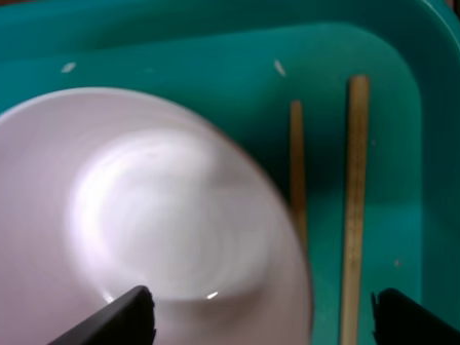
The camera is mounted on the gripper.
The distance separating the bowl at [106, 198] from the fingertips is 0.087 m.
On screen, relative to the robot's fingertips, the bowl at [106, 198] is higher.
